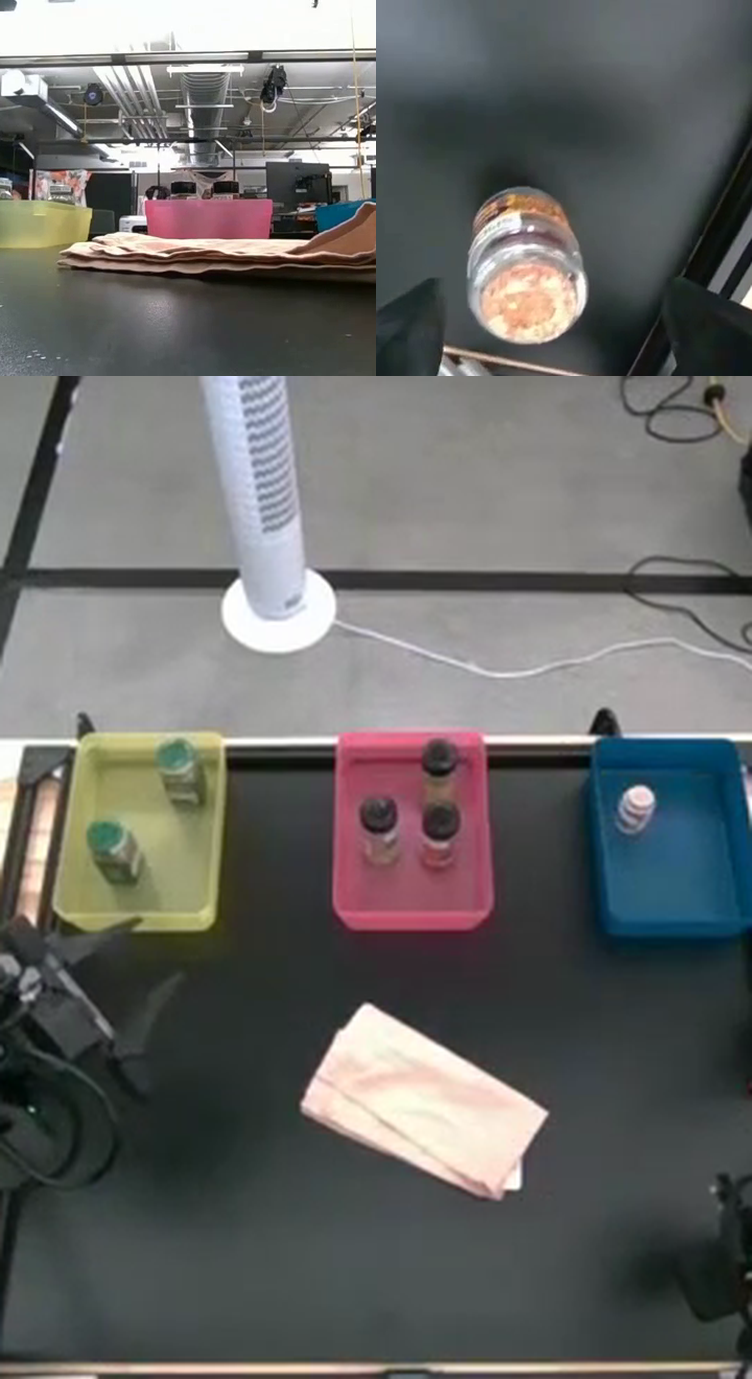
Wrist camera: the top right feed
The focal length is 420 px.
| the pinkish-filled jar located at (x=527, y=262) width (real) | 4 cm |
